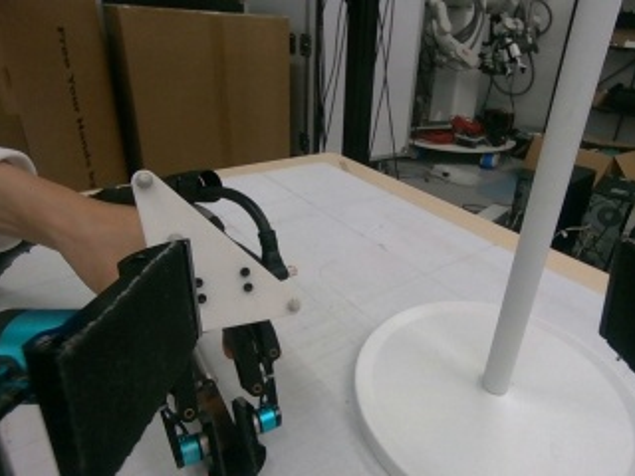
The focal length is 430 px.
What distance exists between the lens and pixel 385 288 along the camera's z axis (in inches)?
17.32

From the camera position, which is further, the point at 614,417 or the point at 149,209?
the point at 614,417

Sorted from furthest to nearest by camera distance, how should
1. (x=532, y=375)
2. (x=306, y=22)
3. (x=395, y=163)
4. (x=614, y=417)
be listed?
(x=395, y=163)
(x=306, y=22)
(x=532, y=375)
(x=614, y=417)

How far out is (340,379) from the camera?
32.7cm

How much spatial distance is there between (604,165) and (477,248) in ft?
6.997

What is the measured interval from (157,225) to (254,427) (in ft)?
0.456

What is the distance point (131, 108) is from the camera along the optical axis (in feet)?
5.811

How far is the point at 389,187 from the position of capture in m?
0.737

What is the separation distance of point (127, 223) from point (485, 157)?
302.9 cm

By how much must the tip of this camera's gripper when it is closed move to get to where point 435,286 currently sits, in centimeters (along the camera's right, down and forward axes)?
(10.5, 4.4, 33.1)

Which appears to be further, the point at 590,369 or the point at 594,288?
the point at 594,288

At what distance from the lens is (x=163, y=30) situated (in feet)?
5.578

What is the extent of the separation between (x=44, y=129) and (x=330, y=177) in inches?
42.82

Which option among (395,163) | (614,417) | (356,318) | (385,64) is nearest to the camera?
(614,417)

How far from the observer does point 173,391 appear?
0.242 metres

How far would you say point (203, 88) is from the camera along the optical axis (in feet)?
6.195

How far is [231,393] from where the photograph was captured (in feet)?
1.044

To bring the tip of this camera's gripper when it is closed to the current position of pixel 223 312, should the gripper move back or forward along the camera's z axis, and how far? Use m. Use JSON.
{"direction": "forward", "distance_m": 0.090}

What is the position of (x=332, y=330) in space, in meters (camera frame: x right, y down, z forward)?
(0.014, 0.081, 0.380)

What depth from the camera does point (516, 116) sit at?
11.471ft

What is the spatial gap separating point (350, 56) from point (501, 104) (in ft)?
8.627

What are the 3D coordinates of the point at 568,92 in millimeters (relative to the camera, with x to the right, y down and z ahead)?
(130, -76, 212)

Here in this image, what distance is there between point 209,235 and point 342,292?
254 millimetres

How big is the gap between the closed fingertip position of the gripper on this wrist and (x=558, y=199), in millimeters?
173

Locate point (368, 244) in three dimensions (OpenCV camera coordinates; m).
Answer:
(0.063, 0.008, 0.523)

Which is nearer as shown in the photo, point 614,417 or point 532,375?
point 614,417

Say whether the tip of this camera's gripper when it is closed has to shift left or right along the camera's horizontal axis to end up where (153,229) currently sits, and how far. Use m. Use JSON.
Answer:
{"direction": "left", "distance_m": 0.087}
